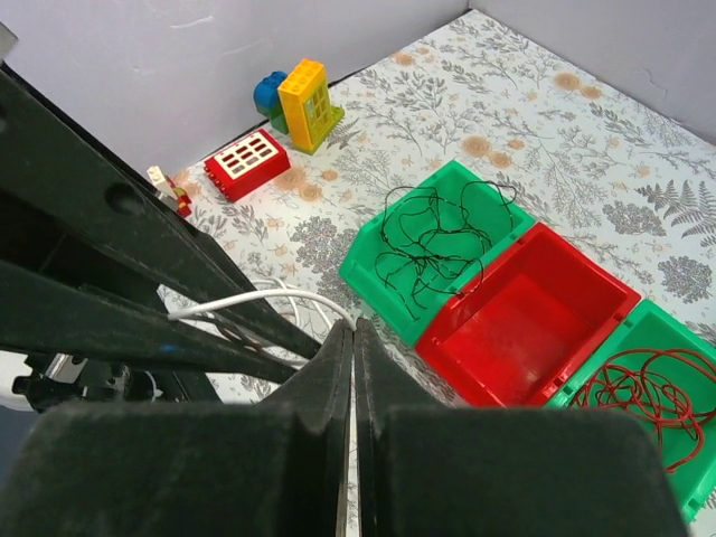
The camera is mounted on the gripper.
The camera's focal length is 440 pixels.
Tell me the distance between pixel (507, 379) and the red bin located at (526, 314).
Looks like 7.9 centimeters.

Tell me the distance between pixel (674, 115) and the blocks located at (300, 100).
Looks like 52.4 centimeters.

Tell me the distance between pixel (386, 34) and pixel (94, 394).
Looks like 70.5 centimeters.

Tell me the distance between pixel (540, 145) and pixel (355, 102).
Looks like 28.4 centimeters.

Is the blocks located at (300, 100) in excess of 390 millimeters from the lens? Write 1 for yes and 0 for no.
1

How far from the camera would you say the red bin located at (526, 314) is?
48.5 centimeters.

